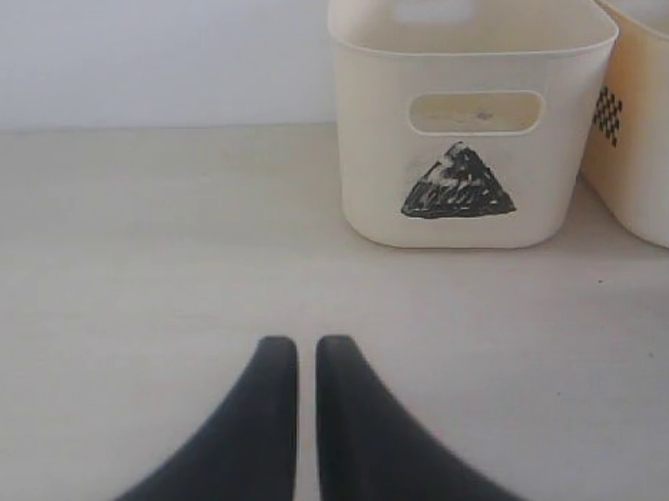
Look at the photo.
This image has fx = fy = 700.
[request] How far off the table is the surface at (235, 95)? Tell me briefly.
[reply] It's 0.031 m up.
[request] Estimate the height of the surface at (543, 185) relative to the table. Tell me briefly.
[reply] Its height is 0.055 m.
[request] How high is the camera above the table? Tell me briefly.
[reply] It's 0.269 m up.
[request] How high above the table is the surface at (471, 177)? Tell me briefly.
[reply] Its height is 0.063 m.
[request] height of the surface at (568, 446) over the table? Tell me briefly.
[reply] It's 0.000 m up.
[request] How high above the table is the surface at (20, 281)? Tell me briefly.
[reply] It's 0.000 m up.
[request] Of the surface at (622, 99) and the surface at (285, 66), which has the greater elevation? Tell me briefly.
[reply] The surface at (622, 99) is higher.
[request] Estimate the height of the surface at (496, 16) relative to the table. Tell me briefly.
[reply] Its height is 0.106 m.
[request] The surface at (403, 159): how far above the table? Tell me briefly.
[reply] It's 0.076 m up.
